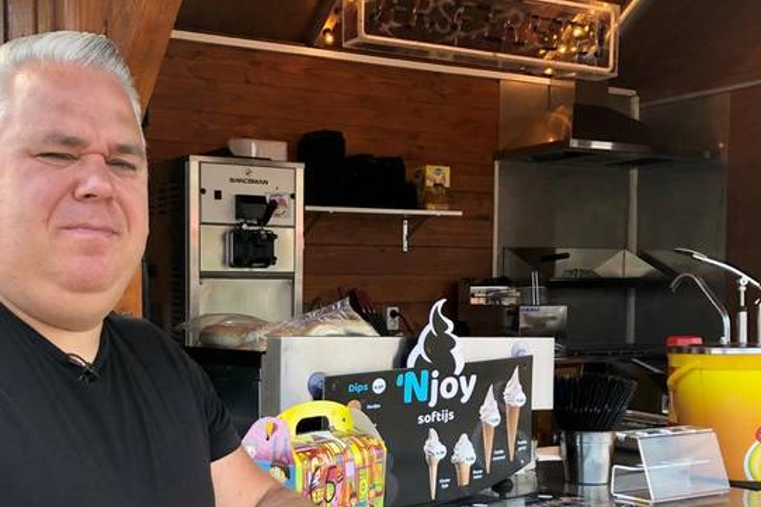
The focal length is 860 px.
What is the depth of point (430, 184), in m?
5.098
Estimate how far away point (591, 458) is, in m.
1.849
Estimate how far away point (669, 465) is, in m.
1.792
